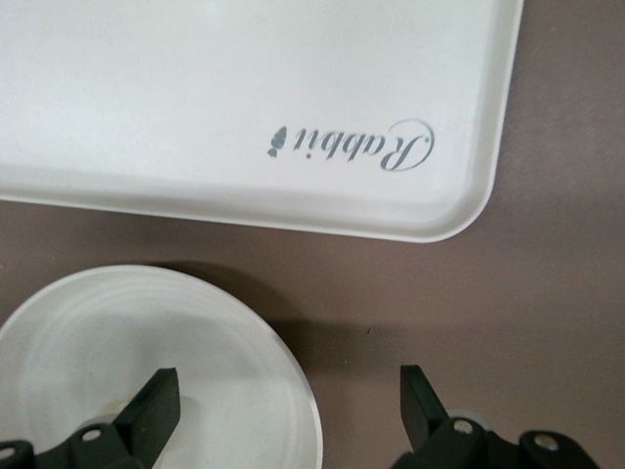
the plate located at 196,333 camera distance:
21.8 centimeters
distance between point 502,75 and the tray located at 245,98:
13.1 centimeters
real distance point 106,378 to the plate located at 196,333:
6.6 centimeters
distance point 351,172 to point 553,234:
11.5 centimeters
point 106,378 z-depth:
22.7 centimeters
